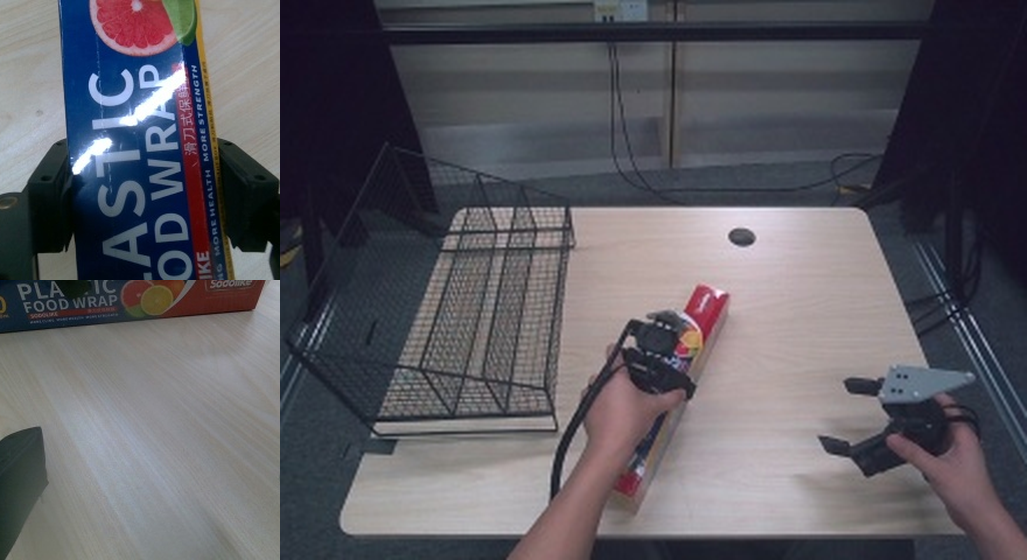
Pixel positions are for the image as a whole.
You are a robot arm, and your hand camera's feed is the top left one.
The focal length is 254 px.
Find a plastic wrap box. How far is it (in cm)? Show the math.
Position in the image: (139, 175)
Endpoints: (67, 146), (213, 134)
Apparent size = √((213 − 67)² + (146 − 134)²) = 146 px
True size ≈ 4.1 cm
Depth = focal length × true size ÷ apparent size = 254 × 4.1 ÷ 146 = 7.1 cm
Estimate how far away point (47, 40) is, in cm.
13.4
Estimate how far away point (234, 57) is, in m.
0.147
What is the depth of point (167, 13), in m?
0.075
